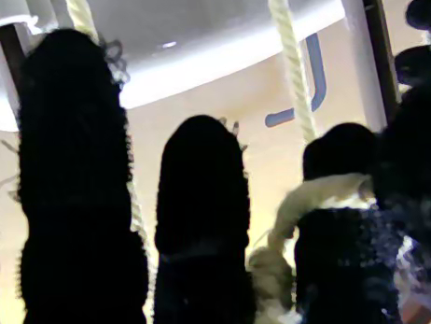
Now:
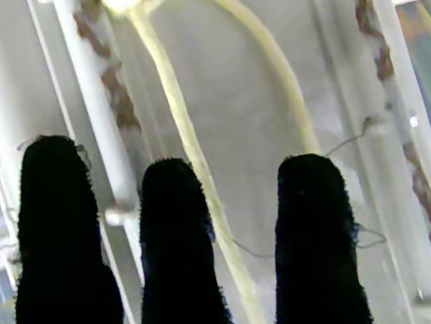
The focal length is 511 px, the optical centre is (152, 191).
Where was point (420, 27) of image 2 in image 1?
out of view
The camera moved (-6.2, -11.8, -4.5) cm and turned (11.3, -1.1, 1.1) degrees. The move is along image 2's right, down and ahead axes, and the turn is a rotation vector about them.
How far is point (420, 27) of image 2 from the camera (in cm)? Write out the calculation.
Match in image 1: out of view, so can't triangulate
Estimated depth ≈ 53.3 cm
